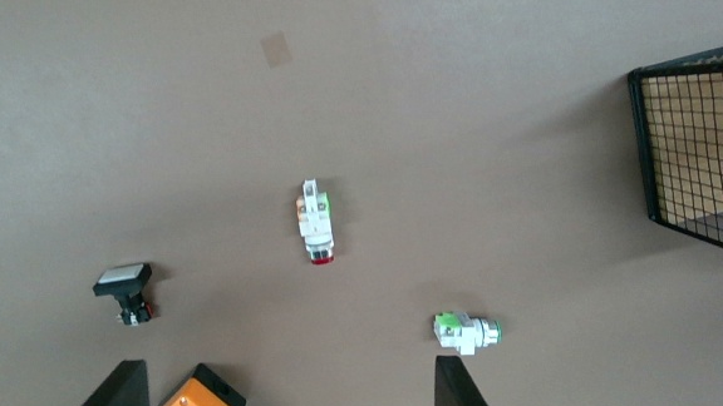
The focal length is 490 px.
- What's the minimum gripper opening that fits around the white-and-green button located at [463, 328]?
- About 4.0 centimetres.
- Distance from the basket located at [678, 154] to the red button located at [318, 222]?
- About 34.2 centimetres.
- The white-and-green button located at [463, 328] length?
- About 6.8 centimetres.
- Any idea how wide the red button located at [318, 222] is?
- About 3.3 centimetres.
- Measure longest side of the red button located at [318, 222].
- About 8.4 centimetres.
